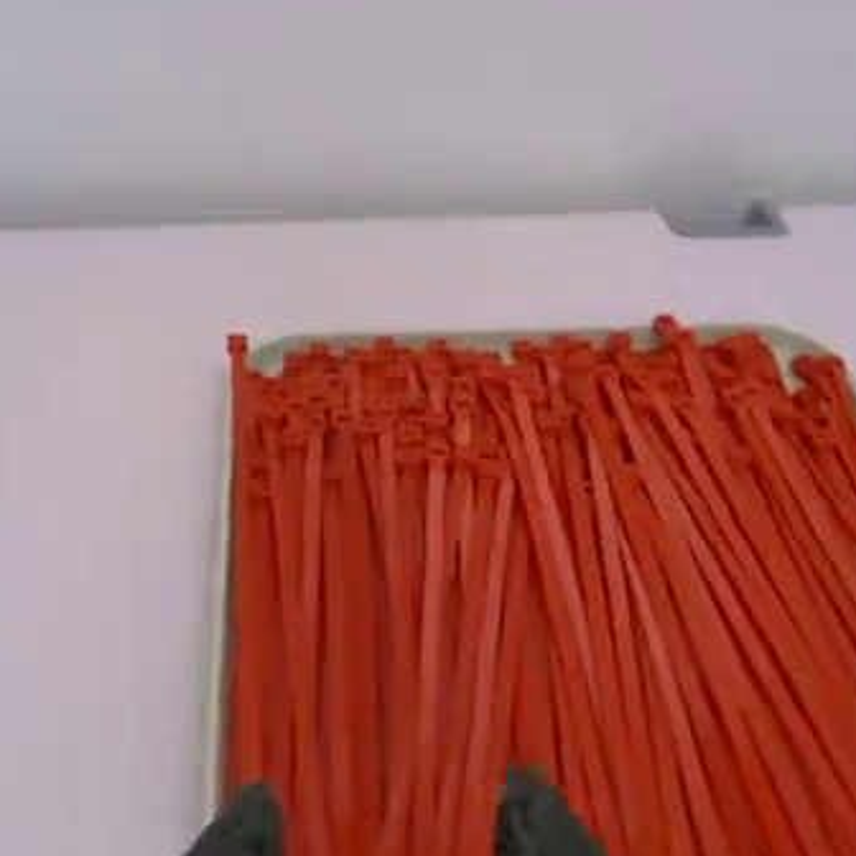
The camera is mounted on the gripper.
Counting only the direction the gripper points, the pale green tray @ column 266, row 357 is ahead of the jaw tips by 33.6cm.
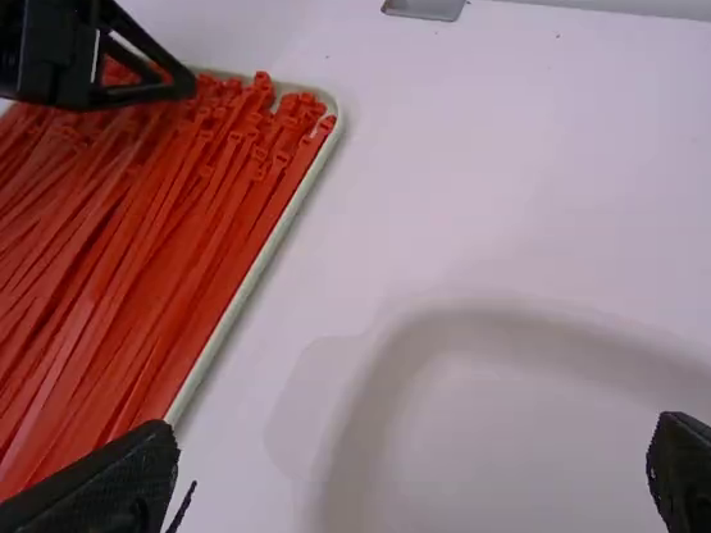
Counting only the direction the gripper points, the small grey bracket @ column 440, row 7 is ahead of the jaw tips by 38.1cm.
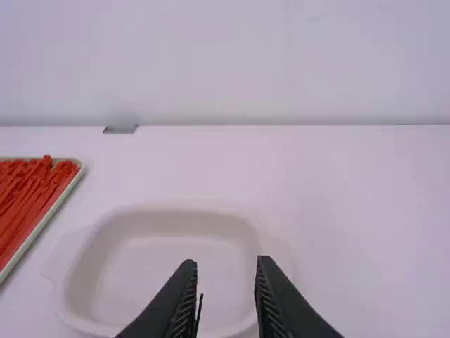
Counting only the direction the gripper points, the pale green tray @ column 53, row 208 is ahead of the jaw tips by 23.4cm.
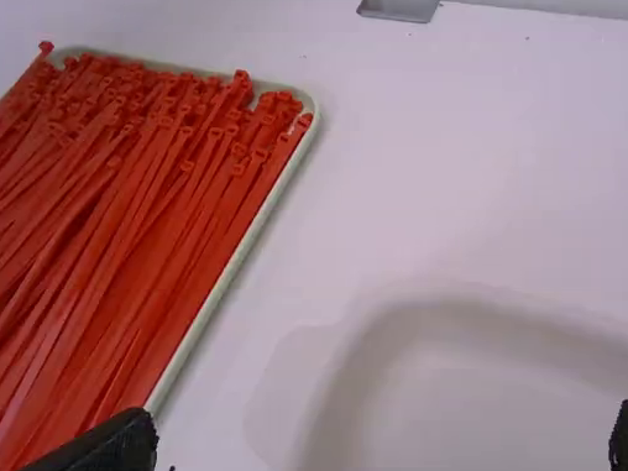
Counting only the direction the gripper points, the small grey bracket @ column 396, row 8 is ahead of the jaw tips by 38.5cm.
